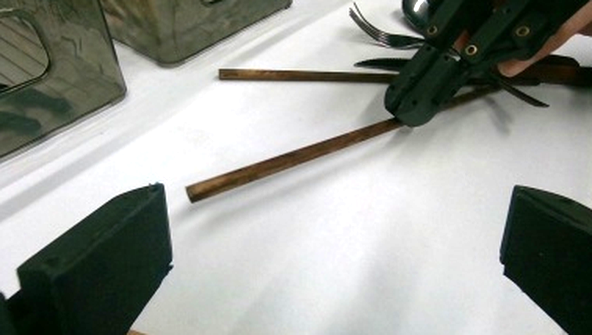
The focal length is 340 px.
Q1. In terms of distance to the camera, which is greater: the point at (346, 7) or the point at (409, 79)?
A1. The point at (346, 7).

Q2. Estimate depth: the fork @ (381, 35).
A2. Around 285 millimeters.

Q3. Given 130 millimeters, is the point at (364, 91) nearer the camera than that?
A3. No.

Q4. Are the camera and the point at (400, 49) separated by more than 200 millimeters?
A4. Yes.

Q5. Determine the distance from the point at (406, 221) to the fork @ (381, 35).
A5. Around 182 millimeters.

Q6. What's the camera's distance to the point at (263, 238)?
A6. Around 155 millimeters.

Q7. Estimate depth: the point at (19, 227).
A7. Around 146 millimeters.

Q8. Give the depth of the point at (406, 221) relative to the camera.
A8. Around 169 millimeters.

